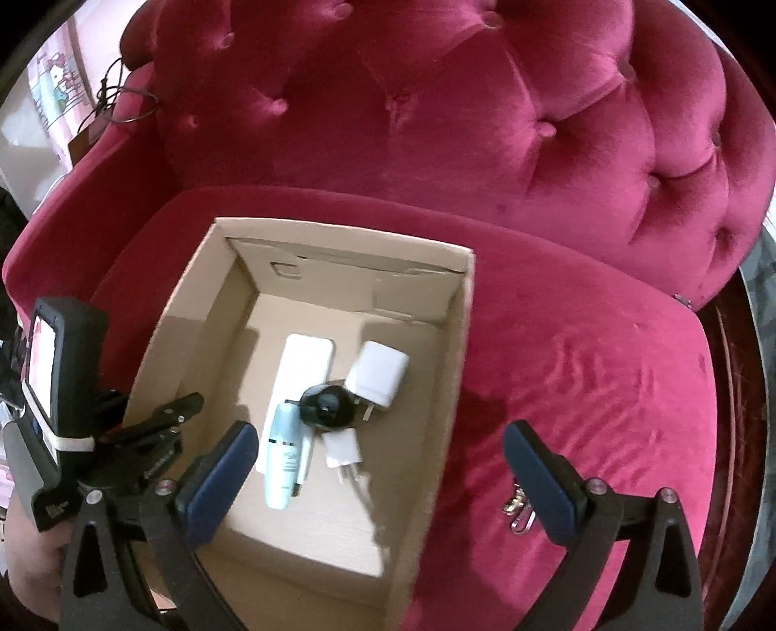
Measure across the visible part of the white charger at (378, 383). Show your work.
Real size ≈ 4.2 cm
Opposite edges: (350, 370), (396, 392)
Size in the image = √((396 - 350)² + (392 - 370)²) = 51 px
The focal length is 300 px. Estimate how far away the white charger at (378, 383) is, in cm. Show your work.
Depth = focal length · real size / size in the image = 300 · 4.2 / 51 = 24.7 cm
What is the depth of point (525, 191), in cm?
32.1
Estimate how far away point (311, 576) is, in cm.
19.6
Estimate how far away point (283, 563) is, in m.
0.201
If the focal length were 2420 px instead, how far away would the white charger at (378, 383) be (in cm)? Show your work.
Depth = focal length · real size / size in the image = 2420 · 4.2 / 51 = 199.3 cm
